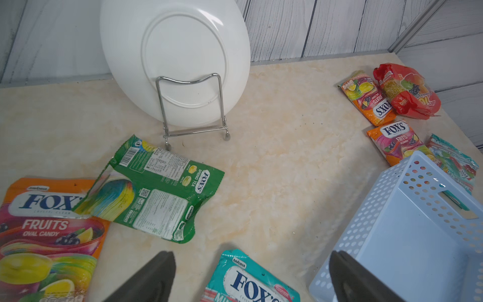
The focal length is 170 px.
| fingertip-to-crumpled green bag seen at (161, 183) lateral offset | 5 in to the left |
| the crumpled green bag axial distance ahead of gripper | 6 in |
